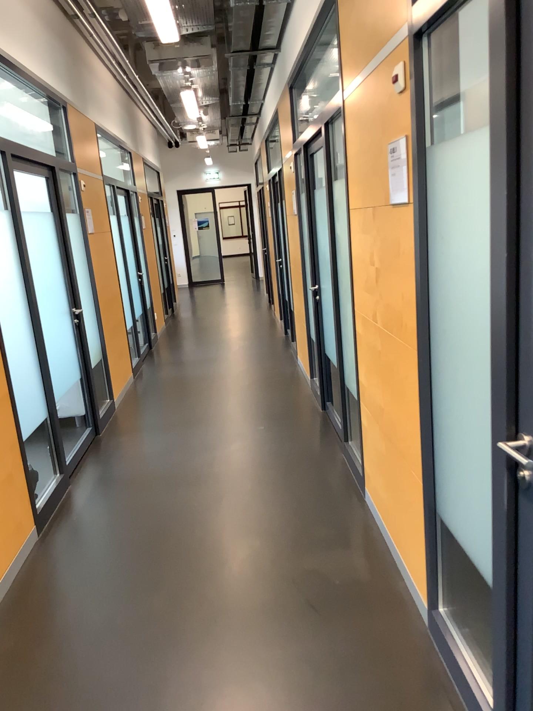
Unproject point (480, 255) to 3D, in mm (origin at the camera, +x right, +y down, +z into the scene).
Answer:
(526, -226, 1442)

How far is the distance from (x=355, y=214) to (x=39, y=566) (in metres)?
2.27

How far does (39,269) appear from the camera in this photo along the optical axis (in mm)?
3643

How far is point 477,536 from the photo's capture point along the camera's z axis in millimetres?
1666

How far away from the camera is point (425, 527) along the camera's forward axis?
7.48ft

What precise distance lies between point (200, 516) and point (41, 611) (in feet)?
3.11

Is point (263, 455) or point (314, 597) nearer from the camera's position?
point (314, 597)

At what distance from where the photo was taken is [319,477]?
3.60 metres

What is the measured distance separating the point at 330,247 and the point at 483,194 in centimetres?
278

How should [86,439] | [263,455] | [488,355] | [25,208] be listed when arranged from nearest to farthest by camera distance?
1. [488,355]
2. [25,208]
3. [263,455]
4. [86,439]

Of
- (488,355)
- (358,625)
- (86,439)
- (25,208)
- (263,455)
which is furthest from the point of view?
(86,439)

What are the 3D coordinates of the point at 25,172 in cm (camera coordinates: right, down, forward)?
(-141, -103, 345)

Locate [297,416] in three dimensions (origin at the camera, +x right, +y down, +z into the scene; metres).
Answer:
(0.25, 0.55, 4.72)

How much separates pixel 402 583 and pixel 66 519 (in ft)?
6.19

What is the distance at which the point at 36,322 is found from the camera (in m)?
3.52

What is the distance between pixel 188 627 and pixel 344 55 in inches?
93.3

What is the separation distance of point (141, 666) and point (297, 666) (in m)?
0.57

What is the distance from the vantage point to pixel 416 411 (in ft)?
7.03

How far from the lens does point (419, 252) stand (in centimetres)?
194

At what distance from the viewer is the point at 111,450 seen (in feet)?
14.1

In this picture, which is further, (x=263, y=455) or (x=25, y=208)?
(x=263, y=455)

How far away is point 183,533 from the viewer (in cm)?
308

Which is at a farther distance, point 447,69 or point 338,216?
point 338,216
